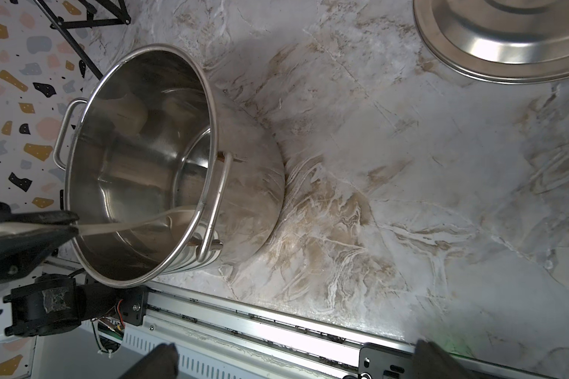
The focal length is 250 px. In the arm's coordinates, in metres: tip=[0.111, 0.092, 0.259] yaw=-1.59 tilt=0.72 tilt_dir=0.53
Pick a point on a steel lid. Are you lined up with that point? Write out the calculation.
Steel lid: at (505, 35)
Where the gripper would land if it went straight down: (381, 282)
Gap right in the picture ≈ 0.145 m
Gap up in the picture ≈ 0.261 m
Picture right, in the arm's axes = (cos(yaw), sin(yaw)) = (cos(-1.59), sin(-1.59)) = (-0.019, -1.000)
Picture up, in the arm's axes = (-sin(yaw), cos(yaw)) = (1.000, -0.019)
Move = gap right × picture right + gap up × picture up = 0.145 × (-0.019, -1.000) + 0.261 × (1.000, -0.019) = (0.258, -0.150) m
New position = tip + move = (0.111, 0.092) + (0.258, -0.150) = (0.369, -0.058) m
Length of the move = √(0.258² + (-0.150)²) = 0.298 m
Lined up (within 0.02 m)? 0.298 ≥ 0.02, so no
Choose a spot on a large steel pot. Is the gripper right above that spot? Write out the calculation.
Large steel pot: at (170, 147)
Where the gripper would land if it went straight down: (381, 282)
Gap right in the picture ≈ -0.344 m
Gap up in the picture ≈ 0.202 m
Picture right, in the arm's axes = (cos(yaw), sin(yaw)) = (cos(-1.59), sin(-1.59)) = (-0.019, -1.000)
Picture up, in the arm's axes = (-sin(yaw), cos(yaw)) = (1.000, -0.019)
Move = gap right × picture right + gap up × picture up = -0.344 × (-0.019, -1.000) + 0.202 × (1.000, -0.019) = (0.209, 0.340) m
New position = tip + move = (0.111, 0.092) + (0.209, 0.340) = (0.320, 0.432) m
Length of the move = √(0.209² + 0.340²) = 0.399 m
Lined up (within 0.02 m)? 0.399 ≥ 0.02, so no
